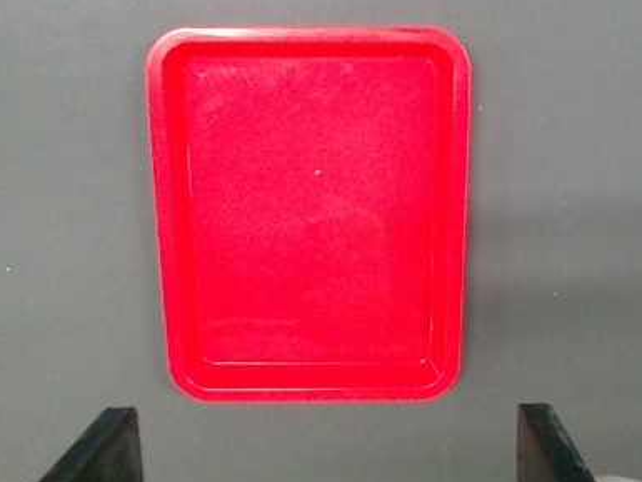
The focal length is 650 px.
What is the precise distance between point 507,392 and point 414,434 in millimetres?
101

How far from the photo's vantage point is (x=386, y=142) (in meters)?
0.560

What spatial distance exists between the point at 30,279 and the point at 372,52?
375 mm

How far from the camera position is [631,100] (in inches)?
21.16

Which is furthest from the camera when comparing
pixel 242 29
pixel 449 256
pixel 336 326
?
pixel 336 326

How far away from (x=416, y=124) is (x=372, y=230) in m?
0.103

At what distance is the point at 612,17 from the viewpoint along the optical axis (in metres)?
0.518

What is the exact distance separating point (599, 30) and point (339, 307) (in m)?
0.336

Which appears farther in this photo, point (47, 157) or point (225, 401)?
point (225, 401)

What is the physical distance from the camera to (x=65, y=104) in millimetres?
569

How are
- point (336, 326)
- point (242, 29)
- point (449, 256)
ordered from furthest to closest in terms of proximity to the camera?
point (336, 326) > point (449, 256) > point (242, 29)

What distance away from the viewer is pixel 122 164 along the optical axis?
58.2cm

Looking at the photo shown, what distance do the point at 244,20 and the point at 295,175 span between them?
139 mm

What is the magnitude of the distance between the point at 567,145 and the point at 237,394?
0.378 meters

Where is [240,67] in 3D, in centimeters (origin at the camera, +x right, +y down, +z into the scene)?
(-6.7, -14.8, 55.0)

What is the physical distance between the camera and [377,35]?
51.1 cm

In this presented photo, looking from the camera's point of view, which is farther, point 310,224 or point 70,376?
point 70,376

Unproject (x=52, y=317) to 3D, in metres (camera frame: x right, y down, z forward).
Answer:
(-0.250, 0.071, 0.629)

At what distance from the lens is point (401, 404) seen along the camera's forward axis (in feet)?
2.080

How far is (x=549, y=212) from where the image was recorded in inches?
22.47

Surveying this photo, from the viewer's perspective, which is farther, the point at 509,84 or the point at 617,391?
the point at 617,391

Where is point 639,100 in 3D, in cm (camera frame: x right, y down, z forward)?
(27.8, -12.2, 53.7)

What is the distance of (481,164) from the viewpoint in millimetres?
562
